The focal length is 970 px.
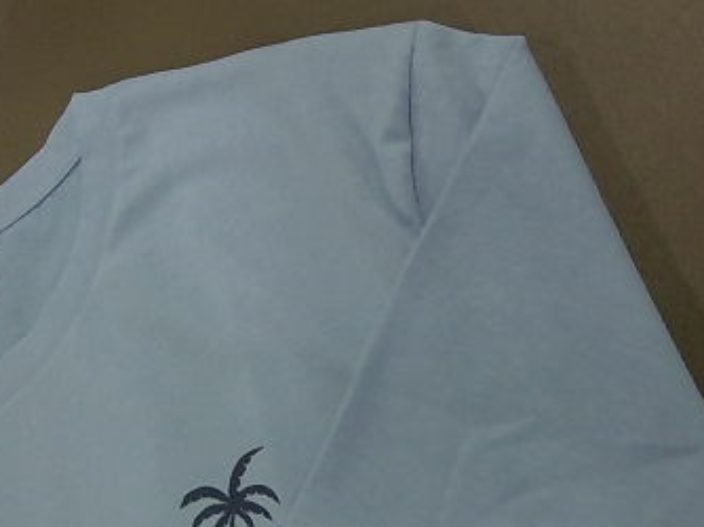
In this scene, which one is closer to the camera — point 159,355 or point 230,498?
point 230,498

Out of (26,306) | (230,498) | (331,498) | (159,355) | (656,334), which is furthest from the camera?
(26,306)

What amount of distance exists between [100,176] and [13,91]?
78 mm

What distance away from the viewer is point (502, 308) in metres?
0.31

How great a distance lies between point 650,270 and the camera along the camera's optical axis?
29.2 cm

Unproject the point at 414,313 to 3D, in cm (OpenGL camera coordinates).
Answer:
(2.0, -1.6, -32.0)

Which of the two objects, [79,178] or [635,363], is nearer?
[635,363]

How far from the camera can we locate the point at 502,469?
0.29 metres

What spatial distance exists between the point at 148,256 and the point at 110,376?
0.163 feet

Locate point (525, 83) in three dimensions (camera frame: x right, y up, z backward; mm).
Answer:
(56, 59, -323)

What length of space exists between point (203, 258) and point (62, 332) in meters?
0.07

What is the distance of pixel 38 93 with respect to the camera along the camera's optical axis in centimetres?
43.9

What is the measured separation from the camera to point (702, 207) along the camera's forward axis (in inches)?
11.37

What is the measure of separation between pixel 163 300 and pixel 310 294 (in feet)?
0.22

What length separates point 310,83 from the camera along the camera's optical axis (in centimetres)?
36.7

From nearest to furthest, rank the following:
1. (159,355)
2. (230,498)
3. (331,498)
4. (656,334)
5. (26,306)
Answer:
(656,334) < (331,498) < (230,498) < (159,355) < (26,306)

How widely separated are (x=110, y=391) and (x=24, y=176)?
11.8 centimetres

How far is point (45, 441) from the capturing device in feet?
1.25

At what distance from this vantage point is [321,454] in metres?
0.32

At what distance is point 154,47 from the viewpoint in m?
0.41

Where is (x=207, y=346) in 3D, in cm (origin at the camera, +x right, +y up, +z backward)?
(-5.3, -3.1, -35.7)

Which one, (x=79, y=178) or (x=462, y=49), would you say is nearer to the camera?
(x=462, y=49)

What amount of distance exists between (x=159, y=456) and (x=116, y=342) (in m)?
0.05
